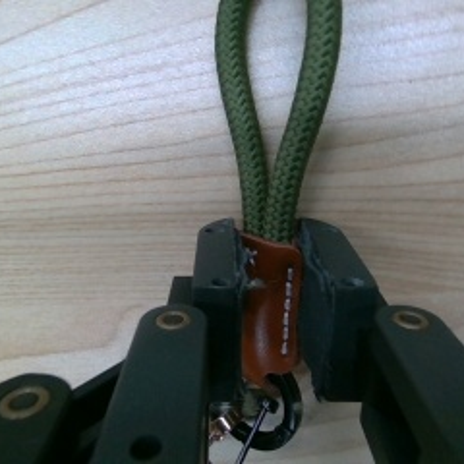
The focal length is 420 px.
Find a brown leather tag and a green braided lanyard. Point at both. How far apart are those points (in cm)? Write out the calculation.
Brown leather tag: pixel (275, 265), depth: about 8.6 cm
Green braided lanyard: pixel (269, 198), depth: about 8.7 cm
Difference in the image plane: about 1.4 cm
Depth difference = 8.7 - 8.6 = 0.1 cm
Distance = sqrt(difference in the image plane^2 + depth difference^2) = sqrt(1.4^2 + 0.1^2) = 1.4 cm
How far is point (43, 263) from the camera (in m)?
0.13
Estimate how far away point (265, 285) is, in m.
0.09
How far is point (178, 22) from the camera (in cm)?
10.5
